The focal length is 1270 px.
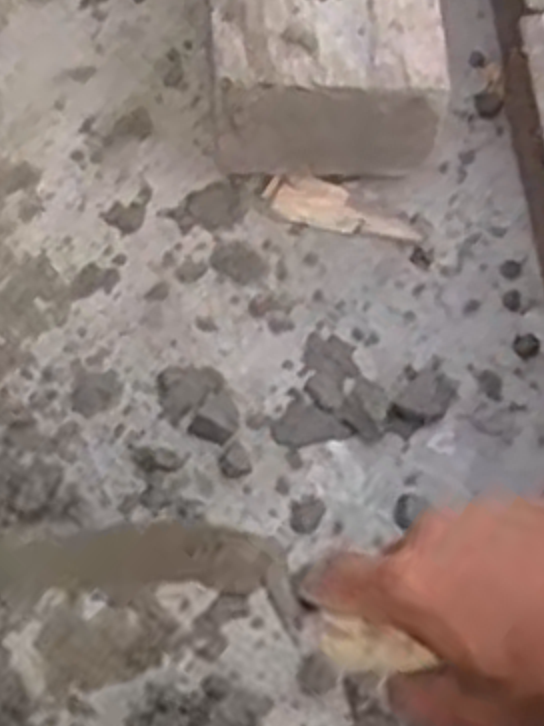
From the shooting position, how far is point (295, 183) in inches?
28.58

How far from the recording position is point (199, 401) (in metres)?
0.688

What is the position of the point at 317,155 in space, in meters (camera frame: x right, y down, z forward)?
(0.025, -0.116, 0.704)

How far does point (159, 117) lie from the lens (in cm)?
75.8

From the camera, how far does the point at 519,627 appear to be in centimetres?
44.9

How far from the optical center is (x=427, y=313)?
0.710 meters

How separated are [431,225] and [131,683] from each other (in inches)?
11.83

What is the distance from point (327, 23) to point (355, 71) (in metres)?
0.032

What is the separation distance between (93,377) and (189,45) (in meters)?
0.223

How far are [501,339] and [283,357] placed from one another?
0.391ft

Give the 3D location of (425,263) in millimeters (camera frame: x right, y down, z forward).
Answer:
(86, -57, 723)

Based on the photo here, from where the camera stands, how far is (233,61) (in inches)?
25.76

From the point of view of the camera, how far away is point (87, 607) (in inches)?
25.26

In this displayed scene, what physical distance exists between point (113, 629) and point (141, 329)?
0.163 metres

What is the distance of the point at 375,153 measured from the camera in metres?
0.703

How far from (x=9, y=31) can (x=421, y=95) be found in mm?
287

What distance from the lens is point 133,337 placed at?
0.704 m

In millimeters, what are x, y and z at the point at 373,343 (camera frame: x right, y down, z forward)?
(55, -12, 700)
